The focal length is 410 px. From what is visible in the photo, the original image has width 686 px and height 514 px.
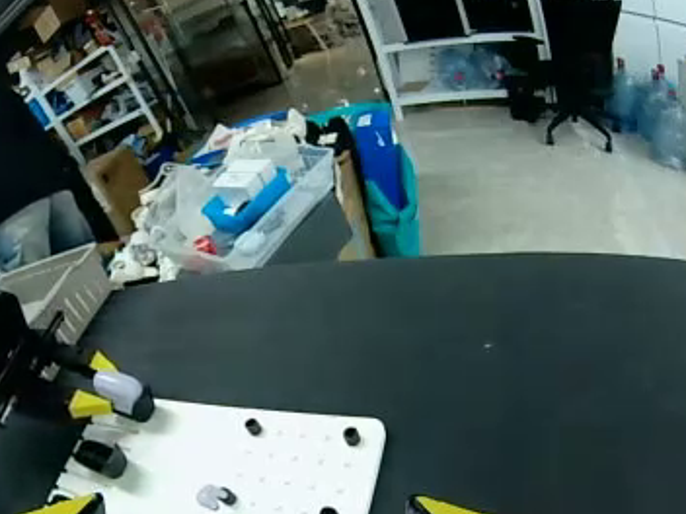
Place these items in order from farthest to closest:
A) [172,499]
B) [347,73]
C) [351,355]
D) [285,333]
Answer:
[347,73] > [285,333] > [351,355] > [172,499]

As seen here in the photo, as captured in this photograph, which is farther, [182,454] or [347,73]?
[347,73]

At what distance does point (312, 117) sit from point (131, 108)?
8.424 feet

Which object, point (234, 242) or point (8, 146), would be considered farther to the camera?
point (8, 146)

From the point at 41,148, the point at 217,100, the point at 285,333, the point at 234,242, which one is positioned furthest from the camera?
the point at 217,100

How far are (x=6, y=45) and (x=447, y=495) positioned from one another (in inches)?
202.50

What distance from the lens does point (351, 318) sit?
0.380 metres

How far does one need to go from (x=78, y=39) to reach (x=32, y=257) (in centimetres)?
302.2

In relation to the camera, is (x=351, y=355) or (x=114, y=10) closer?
(x=351, y=355)

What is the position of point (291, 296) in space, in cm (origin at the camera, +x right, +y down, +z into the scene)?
(-5.4, 4.2, 42.9)

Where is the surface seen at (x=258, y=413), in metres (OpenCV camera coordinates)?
(-0.066, 0.125, 0.305)

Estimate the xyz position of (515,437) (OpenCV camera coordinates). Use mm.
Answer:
(126, 115, 249)

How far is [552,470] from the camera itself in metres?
0.222

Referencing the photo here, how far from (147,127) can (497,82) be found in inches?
116.24

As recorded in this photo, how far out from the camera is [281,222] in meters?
0.757

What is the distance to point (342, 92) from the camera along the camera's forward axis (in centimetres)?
377.2

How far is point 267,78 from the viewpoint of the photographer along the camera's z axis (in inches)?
193.09

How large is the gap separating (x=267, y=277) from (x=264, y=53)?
5.146 m

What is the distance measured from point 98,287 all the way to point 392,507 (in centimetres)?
52.0

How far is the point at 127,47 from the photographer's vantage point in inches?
110.87

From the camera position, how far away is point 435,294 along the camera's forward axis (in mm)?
379

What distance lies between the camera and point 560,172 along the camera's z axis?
6.477ft

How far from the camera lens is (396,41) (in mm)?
2692
